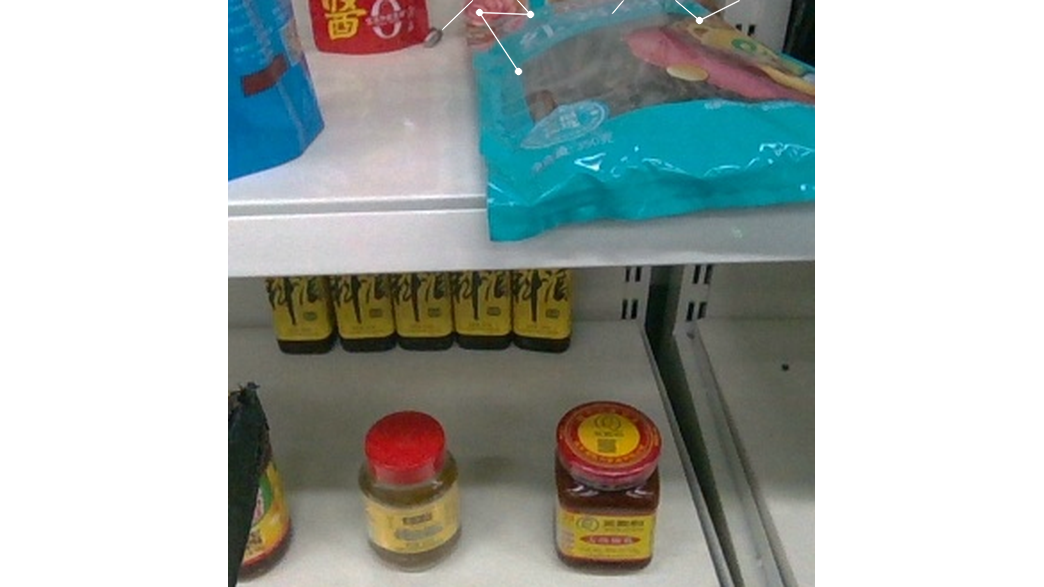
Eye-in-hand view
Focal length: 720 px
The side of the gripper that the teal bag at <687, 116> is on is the right.
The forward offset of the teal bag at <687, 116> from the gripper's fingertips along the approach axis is 9 inches.
